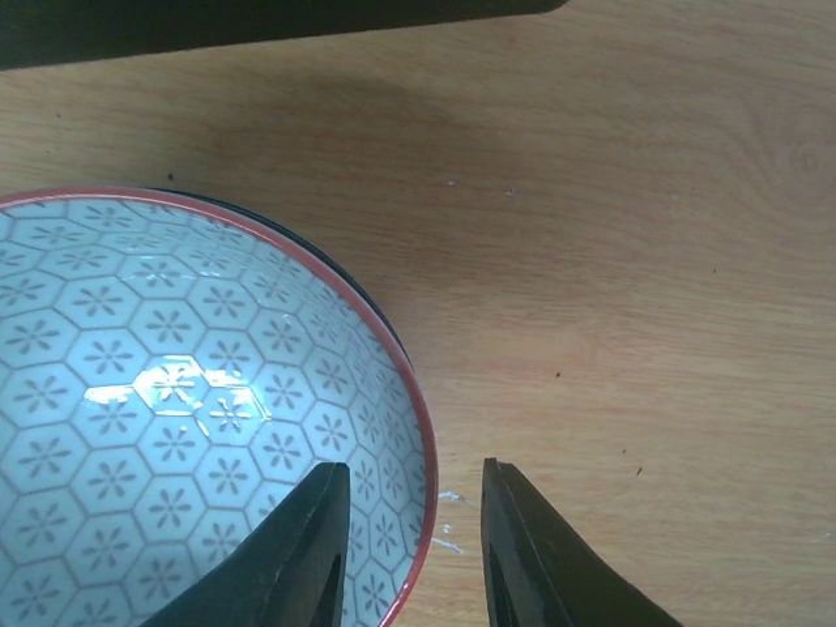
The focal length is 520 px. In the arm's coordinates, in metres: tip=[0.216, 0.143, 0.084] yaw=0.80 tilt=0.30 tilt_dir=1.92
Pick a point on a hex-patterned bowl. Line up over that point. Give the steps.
Hex-patterned bowl: at (192, 358)
Spot straight below the gripper: (407, 452)
Gap right in the image: about -0.055 m
Gap up in the image: about 0.012 m
Image right, in the arm's axes = (cos(yaw), sin(yaw)) = (cos(0.80), sin(0.80)) = (0.697, 0.717)
Image up, in the arm's axes = (-sin(yaw), cos(yaw)) = (-0.717, 0.697)
Move = gap right * image right + gap up * image up = -0.055 * (0.697, 0.717) + 0.012 * (-0.717, 0.697) = (-0.047, -0.031) m
Target = tip + move = (0.216, 0.143) + (-0.047, -0.031) = (0.169, 0.112) m
Length of the move = sqrt((-0.047)^2 + (-0.031)^2) = 0.056 m
Lined up already (within 0.02 m)? 0.056 >= 0.02, so no
